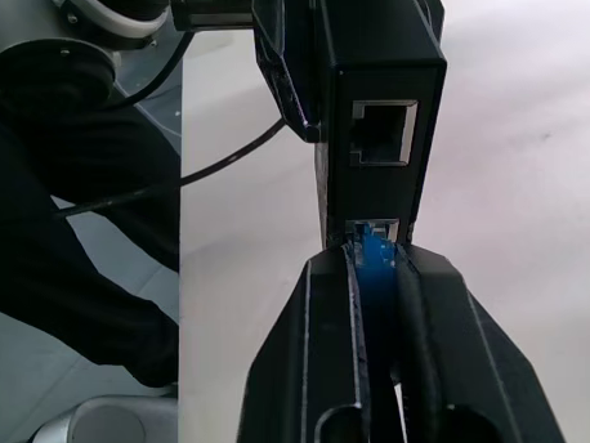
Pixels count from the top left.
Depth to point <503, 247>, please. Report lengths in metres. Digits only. 0.264
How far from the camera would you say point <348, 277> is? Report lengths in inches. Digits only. 3.1
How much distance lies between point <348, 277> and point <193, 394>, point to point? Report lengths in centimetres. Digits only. 20.2
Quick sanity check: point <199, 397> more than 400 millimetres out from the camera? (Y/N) N
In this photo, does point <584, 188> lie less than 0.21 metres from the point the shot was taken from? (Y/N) N
